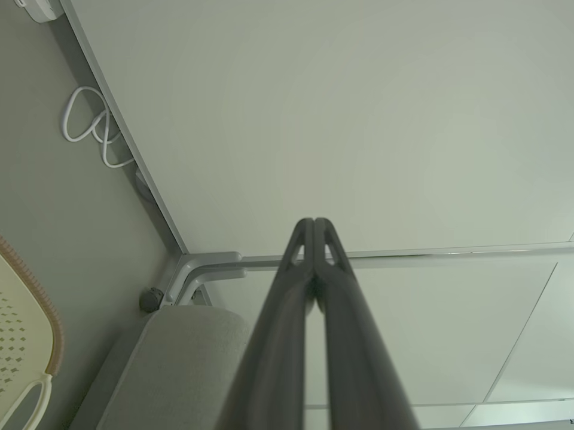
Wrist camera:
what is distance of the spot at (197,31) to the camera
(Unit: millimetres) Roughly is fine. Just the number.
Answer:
559
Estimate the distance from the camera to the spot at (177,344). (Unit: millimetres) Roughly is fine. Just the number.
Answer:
654
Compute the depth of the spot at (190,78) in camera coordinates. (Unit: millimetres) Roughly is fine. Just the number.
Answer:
616
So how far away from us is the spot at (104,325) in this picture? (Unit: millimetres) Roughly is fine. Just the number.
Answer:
707
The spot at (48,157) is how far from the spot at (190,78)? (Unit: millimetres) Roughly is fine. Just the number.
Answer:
313
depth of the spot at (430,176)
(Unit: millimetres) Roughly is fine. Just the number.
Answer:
689
